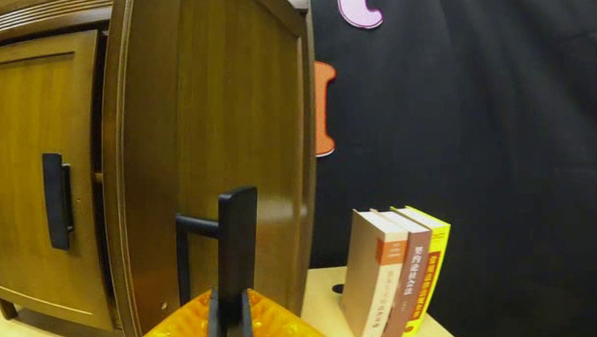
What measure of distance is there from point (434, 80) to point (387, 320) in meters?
0.885

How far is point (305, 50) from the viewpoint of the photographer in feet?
1.271

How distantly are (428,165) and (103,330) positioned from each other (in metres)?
1.080

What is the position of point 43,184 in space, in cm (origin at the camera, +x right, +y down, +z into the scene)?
(-38.3, 3.6, 35.6)

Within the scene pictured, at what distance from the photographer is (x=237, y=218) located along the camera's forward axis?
14.1 centimetres

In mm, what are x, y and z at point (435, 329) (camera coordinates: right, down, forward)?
(321, 390, 544)

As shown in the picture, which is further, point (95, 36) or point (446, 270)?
point (446, 270)

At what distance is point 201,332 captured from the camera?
10.2cm

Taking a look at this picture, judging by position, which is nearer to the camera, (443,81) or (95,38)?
(95,38)

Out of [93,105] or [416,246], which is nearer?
[93,105]

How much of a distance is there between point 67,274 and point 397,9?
4.253 feet

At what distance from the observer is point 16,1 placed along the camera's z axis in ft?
0.946

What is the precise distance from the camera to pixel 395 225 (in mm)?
537

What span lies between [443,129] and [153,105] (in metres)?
1.067

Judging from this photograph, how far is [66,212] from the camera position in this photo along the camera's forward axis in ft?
1.155

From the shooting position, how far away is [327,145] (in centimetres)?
95.6

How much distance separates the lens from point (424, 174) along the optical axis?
1.022 metres

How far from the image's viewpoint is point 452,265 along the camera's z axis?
3.329 ft

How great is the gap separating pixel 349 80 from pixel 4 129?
0.927m

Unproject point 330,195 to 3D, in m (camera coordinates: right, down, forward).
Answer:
(0.105, 0.098, 0.982)

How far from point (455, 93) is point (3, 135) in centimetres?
129.6
